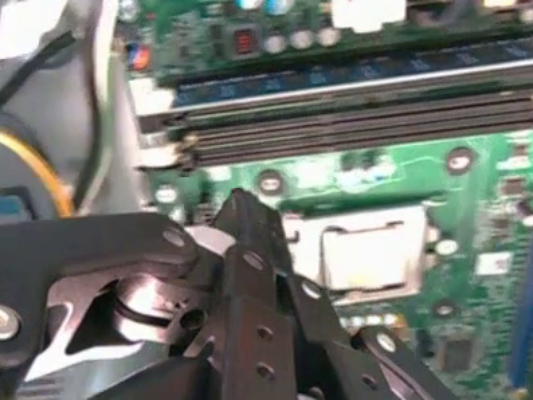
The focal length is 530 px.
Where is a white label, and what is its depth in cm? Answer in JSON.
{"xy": [493, 263], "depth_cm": 23.6}
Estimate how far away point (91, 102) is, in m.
0.202
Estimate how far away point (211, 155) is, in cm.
21.0
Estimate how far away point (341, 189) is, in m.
0.221
